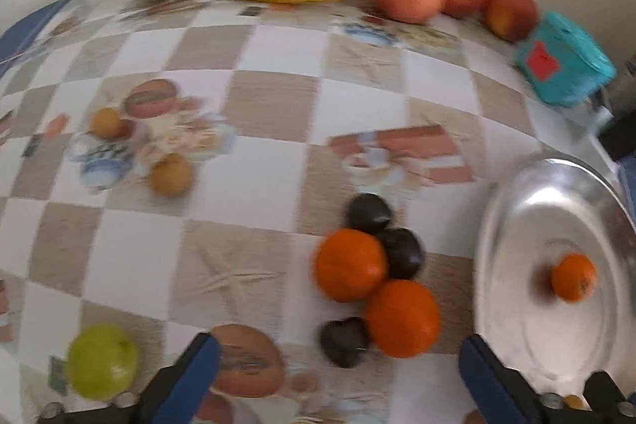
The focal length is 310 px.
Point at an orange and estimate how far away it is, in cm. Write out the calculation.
Location: (401, 316)
Opposite edges: (377, 345), (430, 292)
Size in pixels = sqrt((430 - 377)^2 + (345 - 292)^2) = 75 px
Actual size: about 3.7 cm
Depth = focal length * actual size / size in pixels = 310 * 3.7 / 75 = 15.3 cm
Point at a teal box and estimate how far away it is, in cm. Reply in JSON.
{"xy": [560, 59], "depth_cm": 20.0}
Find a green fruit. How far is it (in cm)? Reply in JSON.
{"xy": [101, 363], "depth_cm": 11.2}
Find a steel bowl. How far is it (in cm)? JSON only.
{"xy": [554, 208], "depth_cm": 20.8}
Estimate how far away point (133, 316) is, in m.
0.150
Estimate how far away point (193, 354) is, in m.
0.086
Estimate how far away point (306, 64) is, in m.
0.210
